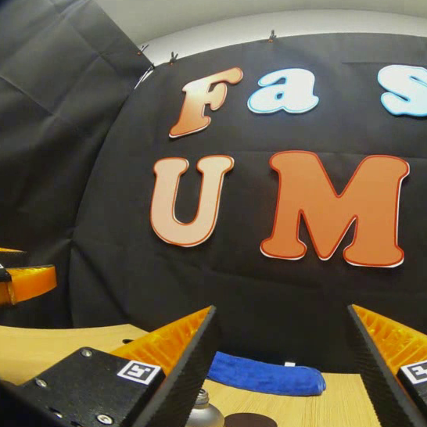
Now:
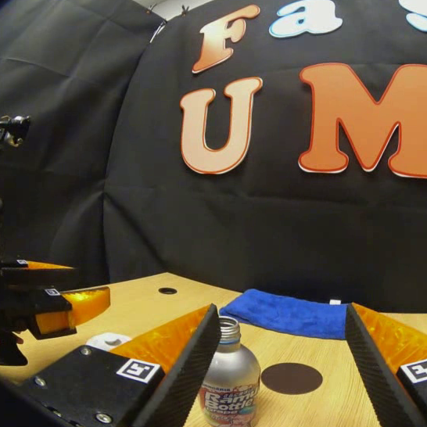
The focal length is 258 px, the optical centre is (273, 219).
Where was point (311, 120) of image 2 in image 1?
[276, 208]
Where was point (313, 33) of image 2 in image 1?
[289, 112]
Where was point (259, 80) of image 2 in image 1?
[231, 160]
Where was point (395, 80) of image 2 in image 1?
[358, 172]
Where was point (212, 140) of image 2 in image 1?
[181, 212]
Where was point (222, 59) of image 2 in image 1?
[199, 128]
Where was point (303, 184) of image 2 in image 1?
[263, 265]
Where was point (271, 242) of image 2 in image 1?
[228, 314]
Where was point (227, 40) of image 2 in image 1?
[207, 106]
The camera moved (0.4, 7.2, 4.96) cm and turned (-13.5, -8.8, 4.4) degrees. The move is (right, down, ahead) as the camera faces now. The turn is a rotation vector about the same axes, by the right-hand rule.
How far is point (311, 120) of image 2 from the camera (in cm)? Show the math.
Same point in image 1: (276, 208)
Lens distortion: too large to triangulate
Estimated depth ~ 57.1 cm
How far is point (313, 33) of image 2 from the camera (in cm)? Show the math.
Same point in image 1: (289, 112)
Lens distortion: too large to triangulate
Estimated depth ~ 51.6 cm
